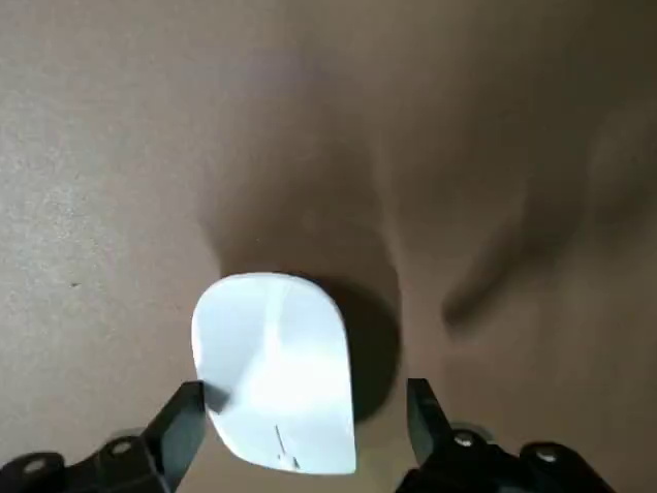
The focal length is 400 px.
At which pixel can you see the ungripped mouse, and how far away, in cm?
(274,353), 13.9 cm

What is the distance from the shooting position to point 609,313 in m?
0.171

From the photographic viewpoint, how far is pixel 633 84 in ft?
0.400

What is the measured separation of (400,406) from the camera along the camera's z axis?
0.190m

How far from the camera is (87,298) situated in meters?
0.146

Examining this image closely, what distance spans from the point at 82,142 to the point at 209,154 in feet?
0.120

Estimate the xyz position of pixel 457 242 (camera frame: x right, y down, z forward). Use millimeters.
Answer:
(47, -1, 146)

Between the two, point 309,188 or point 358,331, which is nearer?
point 309,188

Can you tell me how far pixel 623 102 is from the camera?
12.5 cm

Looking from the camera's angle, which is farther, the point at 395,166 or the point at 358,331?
the point at 358,331

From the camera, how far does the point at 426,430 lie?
114mm

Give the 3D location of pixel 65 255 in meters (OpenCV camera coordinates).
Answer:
(-0.090, 0.003, 0.136)

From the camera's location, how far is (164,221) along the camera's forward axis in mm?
133

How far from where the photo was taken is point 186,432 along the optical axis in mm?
125

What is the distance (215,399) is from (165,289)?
4.5 cm

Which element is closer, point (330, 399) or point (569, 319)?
point (330, 399)

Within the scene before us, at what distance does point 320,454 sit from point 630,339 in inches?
5.85

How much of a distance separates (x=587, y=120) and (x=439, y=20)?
0.059 m
